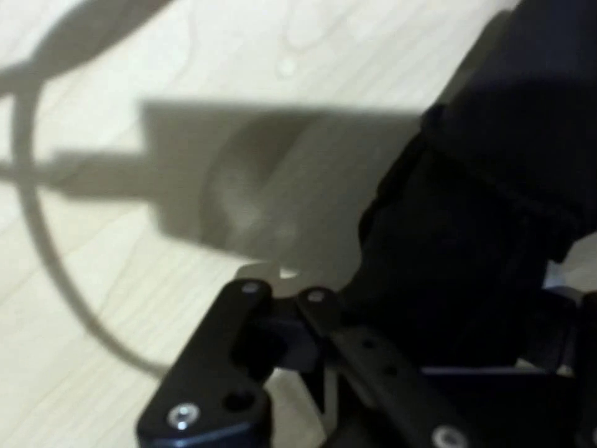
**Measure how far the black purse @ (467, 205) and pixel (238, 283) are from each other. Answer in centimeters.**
6.6 centimeters

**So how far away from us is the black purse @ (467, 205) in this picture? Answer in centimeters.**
11.8 centimeters

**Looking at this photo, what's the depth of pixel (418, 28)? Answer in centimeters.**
13.2 centimeters

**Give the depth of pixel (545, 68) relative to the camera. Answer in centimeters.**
11.3 centimeters

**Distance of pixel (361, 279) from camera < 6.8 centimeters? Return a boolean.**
False

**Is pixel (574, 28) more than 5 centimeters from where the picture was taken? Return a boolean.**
True

